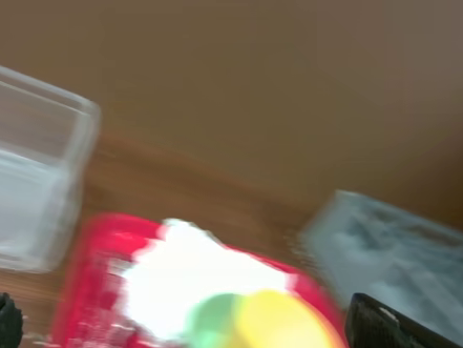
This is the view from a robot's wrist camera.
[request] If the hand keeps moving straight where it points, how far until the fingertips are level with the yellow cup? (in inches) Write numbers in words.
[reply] four inches
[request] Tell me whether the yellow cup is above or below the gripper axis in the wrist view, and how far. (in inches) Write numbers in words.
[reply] down: five inches
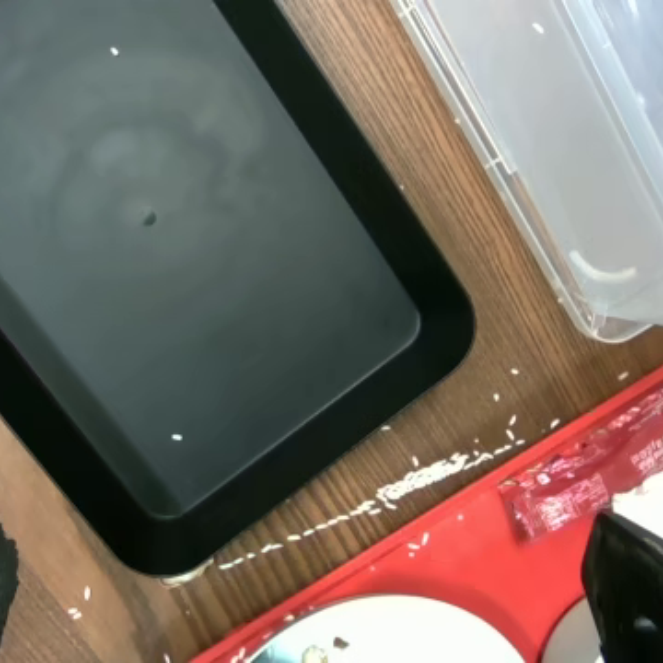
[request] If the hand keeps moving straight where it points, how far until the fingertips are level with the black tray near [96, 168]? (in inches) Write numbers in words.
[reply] eight inches
